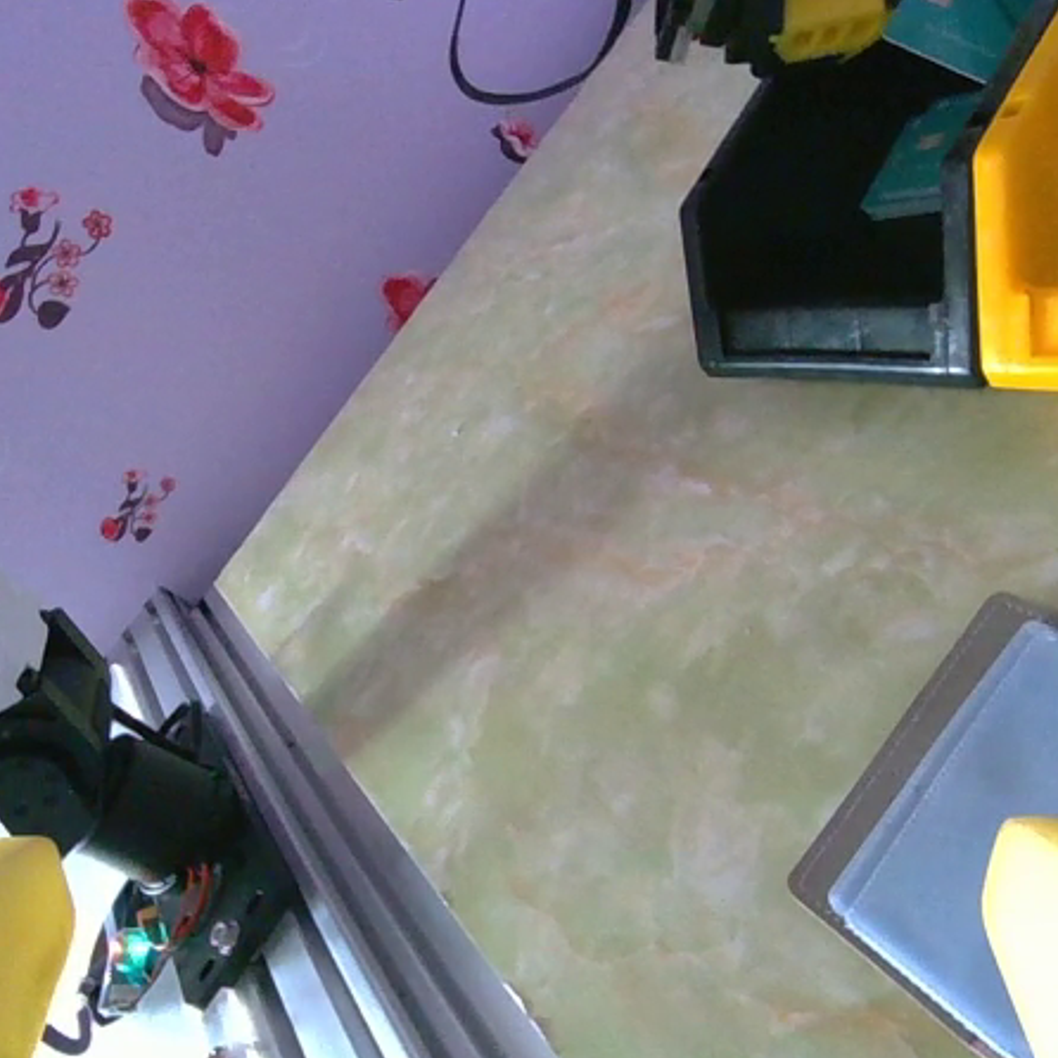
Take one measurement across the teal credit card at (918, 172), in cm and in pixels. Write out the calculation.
Real size ≈ 6.1 cm
Opposite edges: (894, 217), (962, 95)
Apparent size = √((962 − 894)² + (217 − 95)²) = 140 px
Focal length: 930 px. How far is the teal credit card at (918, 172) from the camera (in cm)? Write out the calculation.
Depth = focal length × real size ÷ apparent size = 930 × 6.1 ÷ 140 = 40.5 cm
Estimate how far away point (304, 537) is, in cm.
62.3
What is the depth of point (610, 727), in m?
0.342
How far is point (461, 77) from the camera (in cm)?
78.4
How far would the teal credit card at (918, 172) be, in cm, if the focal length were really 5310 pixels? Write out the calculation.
Depth = focal length × real size ÷ apparent size = 5310 × 6.1 ÷ 140 = 231.4 cm
